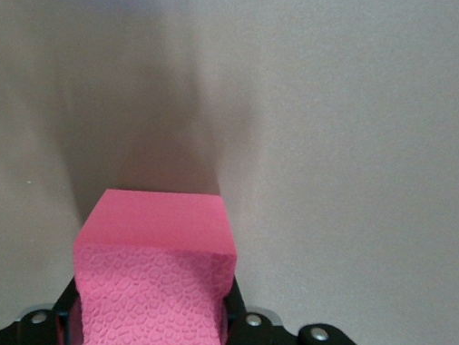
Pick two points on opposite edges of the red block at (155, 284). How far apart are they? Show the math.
Real span ≈ 5.7 cm
Edges: (75, 283), (231, 286)
Span in pixels = √((231 − 75)² + (286 − 283)²) = 156 px
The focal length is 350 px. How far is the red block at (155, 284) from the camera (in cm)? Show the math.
Depth = focal length × real span ÷ span in pixels = 350 × 5.7 ÷ 156 = 12.8 cm
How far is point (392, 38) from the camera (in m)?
0.144
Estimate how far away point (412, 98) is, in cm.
15.1
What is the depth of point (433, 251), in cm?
17.3
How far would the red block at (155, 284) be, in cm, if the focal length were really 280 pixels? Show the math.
Depth = focal length × real span ÷ span in pixels = 280 × 5.7 ÷ 156 = 10.2 cm
